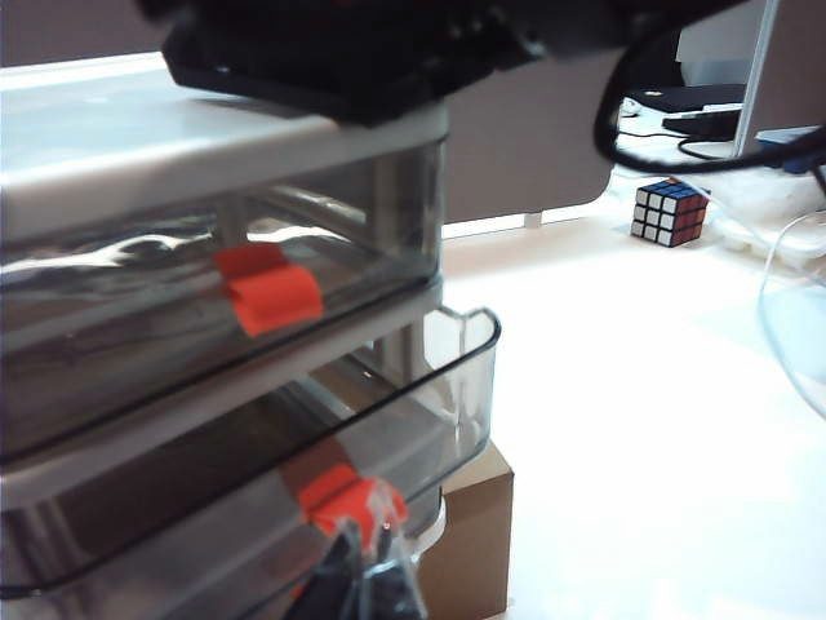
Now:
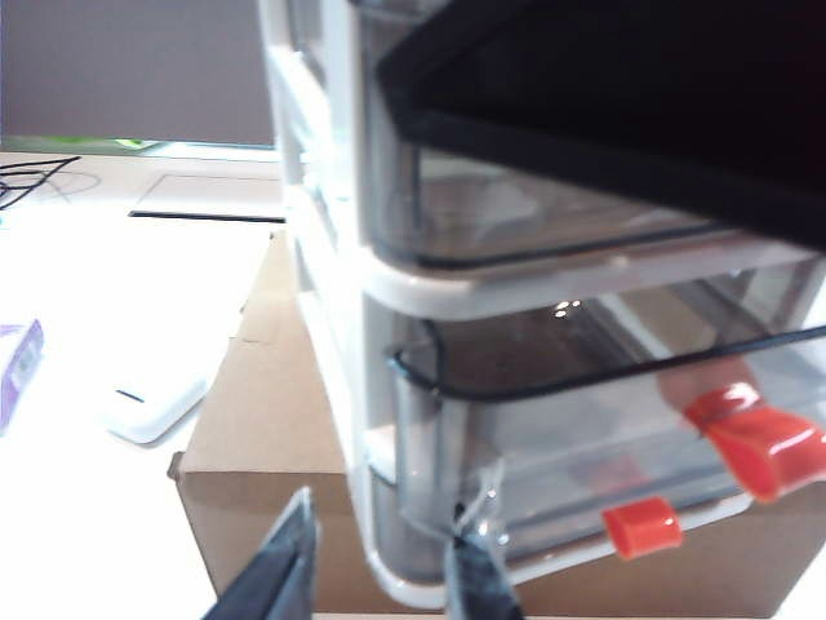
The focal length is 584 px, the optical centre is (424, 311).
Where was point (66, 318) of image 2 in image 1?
out of view
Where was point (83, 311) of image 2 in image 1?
out of view
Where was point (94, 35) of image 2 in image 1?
out of view
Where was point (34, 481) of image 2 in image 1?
out of view
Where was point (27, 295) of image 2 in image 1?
out of view
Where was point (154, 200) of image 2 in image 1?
out of view
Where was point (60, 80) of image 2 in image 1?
out of view
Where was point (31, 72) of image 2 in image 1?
out of view
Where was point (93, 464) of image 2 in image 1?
out of view
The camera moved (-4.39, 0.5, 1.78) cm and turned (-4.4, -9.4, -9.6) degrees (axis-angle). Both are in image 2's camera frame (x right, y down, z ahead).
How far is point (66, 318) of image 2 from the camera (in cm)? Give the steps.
Same point in image 1: out of view, so can't triangulate
Estimated depth ≈ 46.2 cm
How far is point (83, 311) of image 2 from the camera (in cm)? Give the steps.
Same point in image 1: out of view, so can't triangulate
Estimated depth ≈ 47.0 cm
